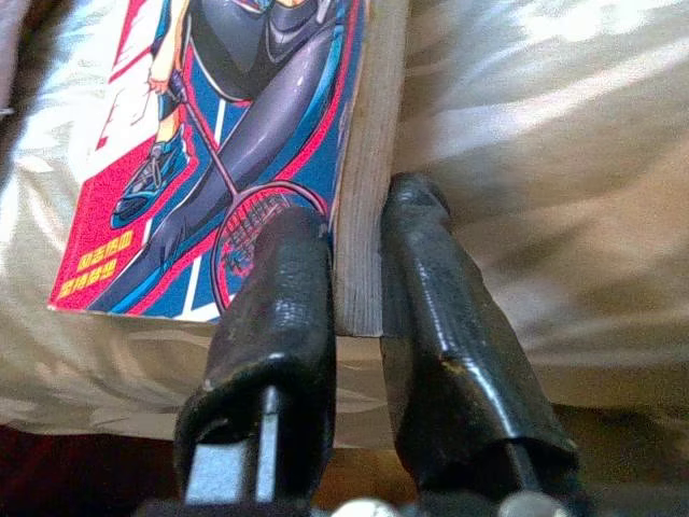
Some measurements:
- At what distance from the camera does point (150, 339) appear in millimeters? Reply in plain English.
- The estimated depth of point (150, 339) from the camera is 165 mm.
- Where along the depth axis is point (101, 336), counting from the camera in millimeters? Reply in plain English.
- The estimated depth of point (101, 336) from the camera is 173 mm.
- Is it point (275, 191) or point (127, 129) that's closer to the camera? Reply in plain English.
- Weighing point (275, 191) against point (127, 129) for camera distance, the nearer is point (275, 191).
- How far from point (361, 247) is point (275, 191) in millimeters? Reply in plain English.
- Point (275, 191) and point (361, 247) are 40 mm apart.
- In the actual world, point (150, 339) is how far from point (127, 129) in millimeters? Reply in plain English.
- Point (150, 339) and point (127, 129) sit about 91 mm from each other.
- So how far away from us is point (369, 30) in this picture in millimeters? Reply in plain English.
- Point (369, 30) is at a depth of 109 mm.
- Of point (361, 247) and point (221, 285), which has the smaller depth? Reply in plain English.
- Of point (221, 285) and point (361, 247), the one nearer the lens is point (361, 247).
